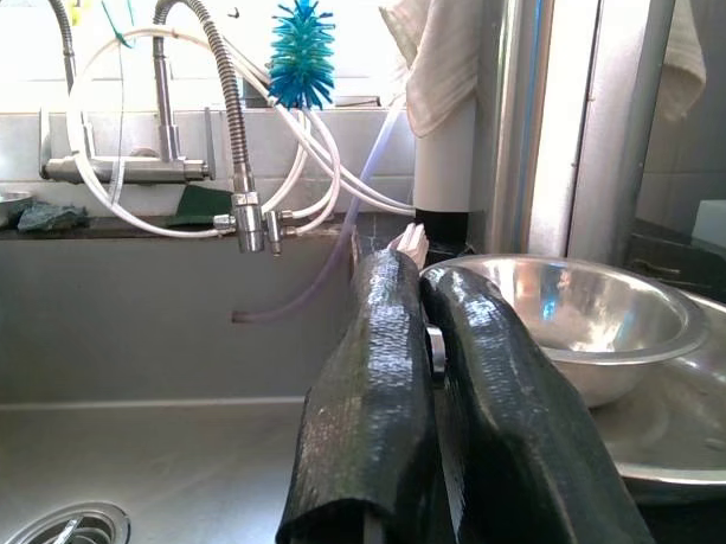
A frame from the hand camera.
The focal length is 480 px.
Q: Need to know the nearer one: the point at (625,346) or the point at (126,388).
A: The point at (625,346) is closest.
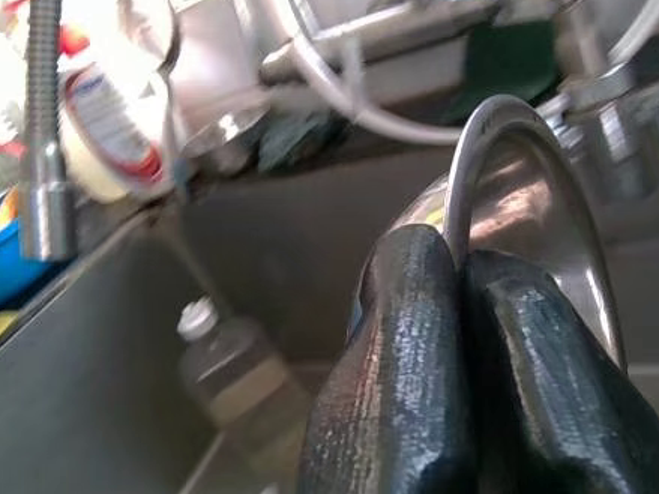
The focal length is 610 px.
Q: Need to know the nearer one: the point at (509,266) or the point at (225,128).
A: The point at (509,266) is closest.
